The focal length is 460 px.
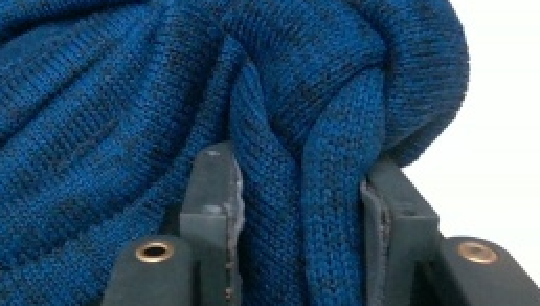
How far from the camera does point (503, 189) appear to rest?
0.12 m

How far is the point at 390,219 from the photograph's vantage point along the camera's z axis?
0.07 meters

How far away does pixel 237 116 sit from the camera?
95 mm

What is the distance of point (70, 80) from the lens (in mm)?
94

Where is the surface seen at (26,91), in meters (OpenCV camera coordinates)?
(-0.051, -0.013, 0.092)

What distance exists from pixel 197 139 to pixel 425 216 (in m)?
0.05

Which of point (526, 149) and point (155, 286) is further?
point (526, 149)

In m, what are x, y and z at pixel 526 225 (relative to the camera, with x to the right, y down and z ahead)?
(0.065, 0.018, 0.118)

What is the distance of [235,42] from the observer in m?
0.10

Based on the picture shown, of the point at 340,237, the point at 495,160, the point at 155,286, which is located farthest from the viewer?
the point at 495,160

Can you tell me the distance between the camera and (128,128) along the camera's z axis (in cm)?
9.5

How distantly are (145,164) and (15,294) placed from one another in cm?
3.6

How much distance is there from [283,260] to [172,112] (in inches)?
1.52

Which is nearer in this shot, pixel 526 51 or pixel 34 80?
pixel 34 80

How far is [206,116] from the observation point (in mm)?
100

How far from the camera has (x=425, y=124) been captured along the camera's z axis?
0.10m

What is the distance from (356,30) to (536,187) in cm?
7.0

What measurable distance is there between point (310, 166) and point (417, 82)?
0.03m

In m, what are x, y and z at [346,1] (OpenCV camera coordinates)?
(0.015, -0.031, 0.092)

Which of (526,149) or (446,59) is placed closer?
(446,59)

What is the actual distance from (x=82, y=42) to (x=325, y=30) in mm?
51

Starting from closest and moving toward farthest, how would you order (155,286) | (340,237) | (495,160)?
(155,286), (340,237), (495,160)

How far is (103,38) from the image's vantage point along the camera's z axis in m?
0.10
